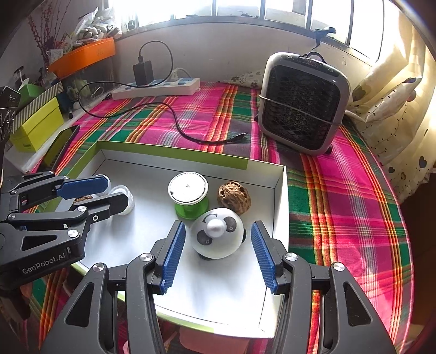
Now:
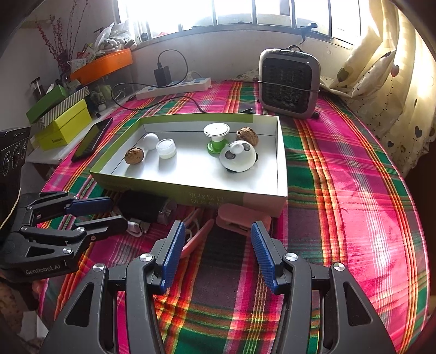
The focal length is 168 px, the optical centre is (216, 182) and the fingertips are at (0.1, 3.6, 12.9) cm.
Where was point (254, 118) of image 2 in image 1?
[248, 164]
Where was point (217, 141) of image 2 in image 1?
[189, 205]
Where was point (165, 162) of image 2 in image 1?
[120, 222]
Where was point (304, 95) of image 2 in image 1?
[322, 128]
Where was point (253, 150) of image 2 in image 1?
[241, 226]
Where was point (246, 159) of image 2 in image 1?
[228, 244]
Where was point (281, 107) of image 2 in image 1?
[287, 138]
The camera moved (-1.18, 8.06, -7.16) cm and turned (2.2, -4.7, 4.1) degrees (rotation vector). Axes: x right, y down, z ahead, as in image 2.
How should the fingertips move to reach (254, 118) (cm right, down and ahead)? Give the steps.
Same point in image 1: (248, 164)
Lens distortion: too large to triangulate
Depth by eye ≈ 23.0 cm
Right of the camera ≈ 5.5 cm
Down from the camera ≈ -9.4 cm
Offset = (right, down, depth) − fingertips = (5.5, -9.4, 23.0) − (0.1, 3.6, 12.9) = (5.4, -13.0, 10.1) cm
Is that point where the fingertips would close? no
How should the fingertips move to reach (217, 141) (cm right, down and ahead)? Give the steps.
Same point in image 1: (189, 205)
Lens distortion: small
Without the rotation = (189, 205) rotated by (-2.2, 4.7, -4.1) degrees = (205, 213)
Disparity in y = 213 − 141 = 72 px
Pixels from centre = 213 − 182 = 31 px
Depth = (focal length × move down − pixels from centre × move ahead) / disparity = (168 × 8.06 − 31 × (-7.16)) / 72 = (1354.08 − (-221.96)) / 72 = 1576.04 / 72 = 21.9 cm
Right of the camera ≈ 0.1 cm
Down from the camera ≈ -5.5 cm
Offset = (right, down, depth) − fingertips = (0.1, -5.5, 21.9) − (0.1, 3.6, 12.9) = (0.0, -9.1, 9.0) cm
Is that point where the fingertips would close? no
